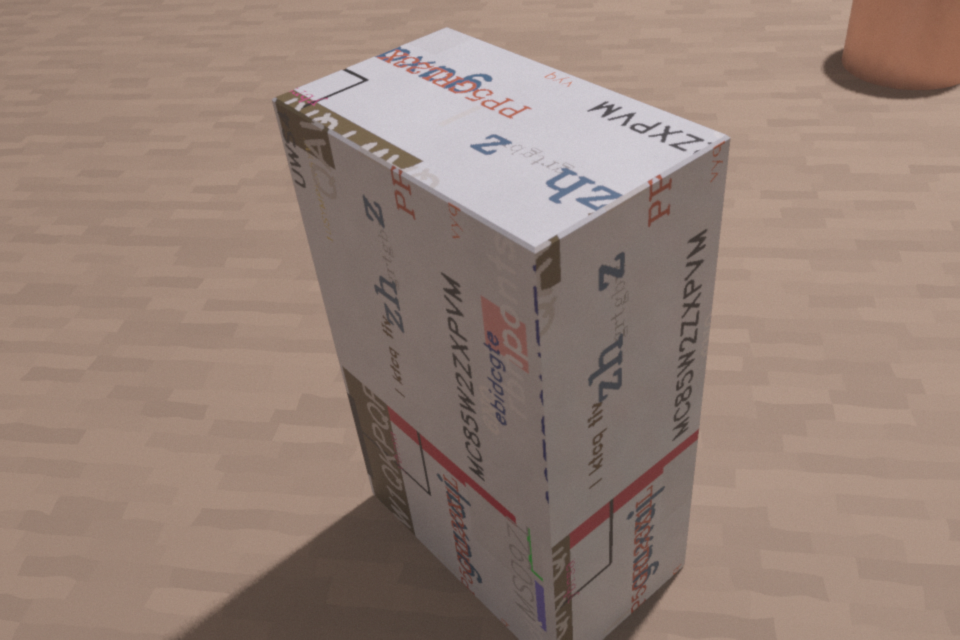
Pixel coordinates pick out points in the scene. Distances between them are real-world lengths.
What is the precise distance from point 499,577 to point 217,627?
0.105 meters

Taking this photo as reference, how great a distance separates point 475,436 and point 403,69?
10.3 centimetres

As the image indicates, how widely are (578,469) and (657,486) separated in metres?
0.048

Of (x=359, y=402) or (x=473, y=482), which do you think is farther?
(x=359, y=402)

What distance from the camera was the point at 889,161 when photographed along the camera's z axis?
1.635ft

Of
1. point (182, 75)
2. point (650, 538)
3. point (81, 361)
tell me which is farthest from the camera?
point (182, 75)

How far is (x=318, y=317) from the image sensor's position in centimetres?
43.4

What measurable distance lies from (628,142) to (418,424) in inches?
4.42

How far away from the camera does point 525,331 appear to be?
0.191m

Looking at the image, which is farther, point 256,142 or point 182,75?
point 182,75

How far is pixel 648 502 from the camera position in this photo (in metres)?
0.264

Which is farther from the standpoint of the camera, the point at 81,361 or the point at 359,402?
the point at 81,361

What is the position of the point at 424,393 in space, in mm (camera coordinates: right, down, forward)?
(-16, 21, 254)

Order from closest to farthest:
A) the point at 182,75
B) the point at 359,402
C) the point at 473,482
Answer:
the point at 473,482
the point at 359,402
the point at 182,75

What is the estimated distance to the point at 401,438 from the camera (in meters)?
0.288

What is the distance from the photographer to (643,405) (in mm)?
233

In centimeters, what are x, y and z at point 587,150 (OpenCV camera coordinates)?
(2.5, -3.9, 20.1)

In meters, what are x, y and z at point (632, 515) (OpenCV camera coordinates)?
(0.045, 0.058, 0.261)

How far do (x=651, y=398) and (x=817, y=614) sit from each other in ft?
0.379

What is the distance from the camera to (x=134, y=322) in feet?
1.456

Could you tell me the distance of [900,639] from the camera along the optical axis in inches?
11.09

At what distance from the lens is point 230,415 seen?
38.7 cm

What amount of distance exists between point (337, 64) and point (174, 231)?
0.744 ft
